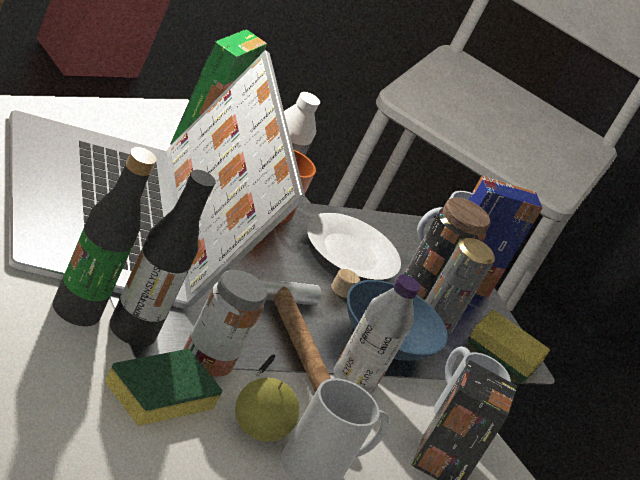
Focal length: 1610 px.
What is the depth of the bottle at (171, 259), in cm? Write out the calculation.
True span: about 5.8 cm
Endpoints: (143, 246), (189, 268)
Span in the image = sqrt((189 - 143)^2 + (268 - 246)^2) = 51 px
Depth = focal length * true span / span in the image = 1610 * 5.8 / 51 = 183.1 cm
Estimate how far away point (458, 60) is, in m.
3.380
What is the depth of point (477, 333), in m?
2.192
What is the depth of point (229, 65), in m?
2.203
